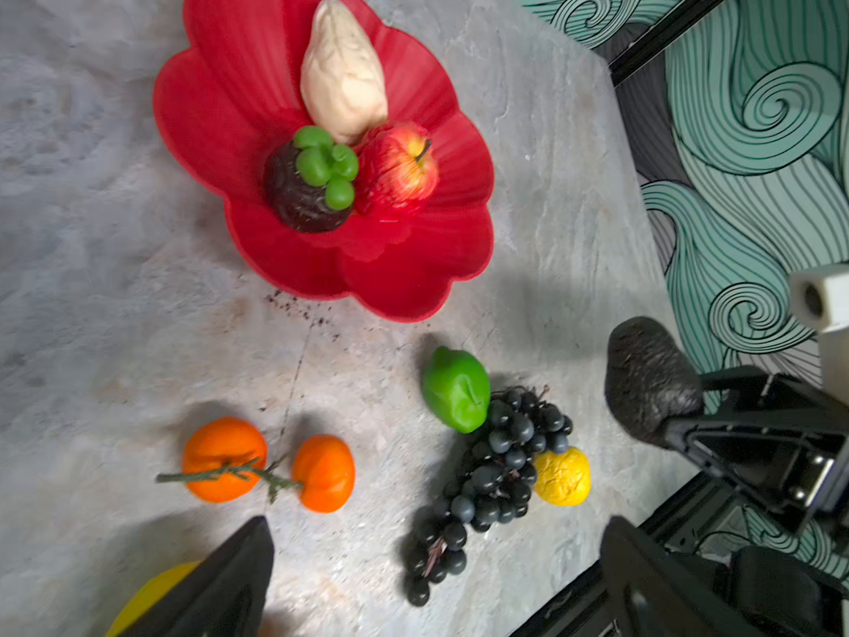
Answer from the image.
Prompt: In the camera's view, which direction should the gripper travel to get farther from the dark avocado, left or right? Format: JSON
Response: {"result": "left"}

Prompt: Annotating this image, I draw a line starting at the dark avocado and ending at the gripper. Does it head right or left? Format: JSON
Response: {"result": "left"}

